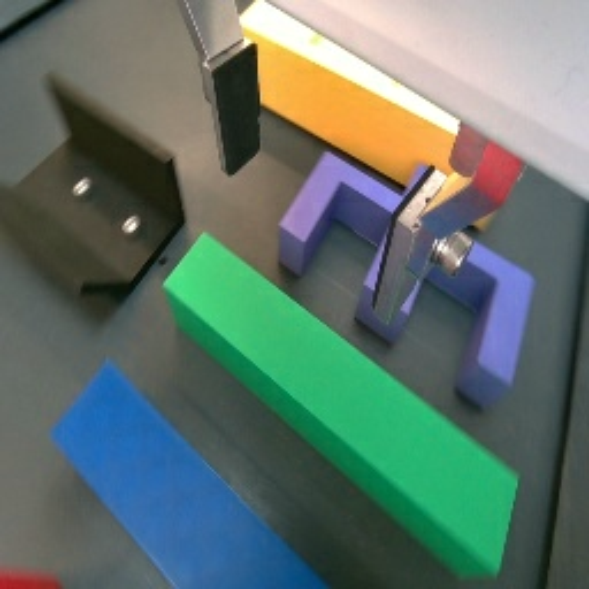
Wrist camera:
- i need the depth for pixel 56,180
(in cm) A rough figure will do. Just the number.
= 27
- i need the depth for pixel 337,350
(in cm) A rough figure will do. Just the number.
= 20
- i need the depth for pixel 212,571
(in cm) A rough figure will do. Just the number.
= 15
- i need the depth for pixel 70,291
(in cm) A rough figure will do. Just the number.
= 24
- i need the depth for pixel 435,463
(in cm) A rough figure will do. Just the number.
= 18
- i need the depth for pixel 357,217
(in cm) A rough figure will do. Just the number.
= 27
